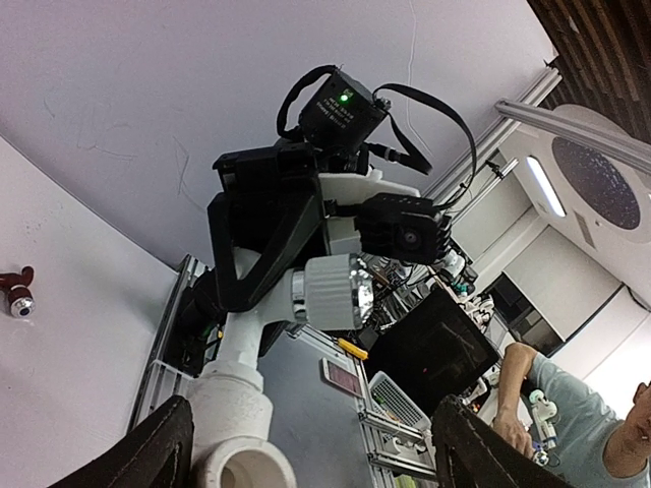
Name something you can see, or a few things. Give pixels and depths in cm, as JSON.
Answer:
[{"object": "elbow", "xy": [240, 448], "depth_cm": 9.7}]

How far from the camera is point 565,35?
1.584m

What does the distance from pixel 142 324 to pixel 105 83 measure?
17.89 inches

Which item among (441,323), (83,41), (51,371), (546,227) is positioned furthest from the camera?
(546,227)

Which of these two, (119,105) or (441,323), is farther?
(441,323)

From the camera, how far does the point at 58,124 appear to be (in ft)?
1.778

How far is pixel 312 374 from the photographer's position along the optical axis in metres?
0.773

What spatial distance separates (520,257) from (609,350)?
2083 mm

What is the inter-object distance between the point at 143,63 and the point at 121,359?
0.512 meters

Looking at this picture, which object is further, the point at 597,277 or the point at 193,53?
the point at 597,277

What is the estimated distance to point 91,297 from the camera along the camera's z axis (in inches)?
18.92

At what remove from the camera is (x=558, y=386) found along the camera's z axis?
27.42 inches

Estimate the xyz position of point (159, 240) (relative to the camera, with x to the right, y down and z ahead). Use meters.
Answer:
(-0.338, 0.005, 0.692)

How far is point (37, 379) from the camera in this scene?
0.316m

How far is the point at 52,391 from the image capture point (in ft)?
1.061

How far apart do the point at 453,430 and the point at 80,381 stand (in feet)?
1.585

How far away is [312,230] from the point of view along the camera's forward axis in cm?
19.3

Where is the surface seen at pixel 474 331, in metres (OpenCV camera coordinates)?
(0.759, 0.452, 1.510)
